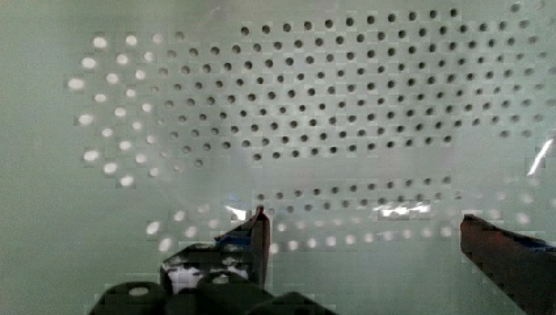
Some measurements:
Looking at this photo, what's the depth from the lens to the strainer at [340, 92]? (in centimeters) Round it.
I'd estimate 19 cm.
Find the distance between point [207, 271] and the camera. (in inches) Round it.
Roughly 4 in from the viewpoint.
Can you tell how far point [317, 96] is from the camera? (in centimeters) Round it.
19 cm from the camera.
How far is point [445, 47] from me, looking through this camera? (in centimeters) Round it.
Somewhere near 19 cm.
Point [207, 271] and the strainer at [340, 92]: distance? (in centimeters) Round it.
The distance is about 11 cm.
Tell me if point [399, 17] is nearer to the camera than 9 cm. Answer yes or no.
No.
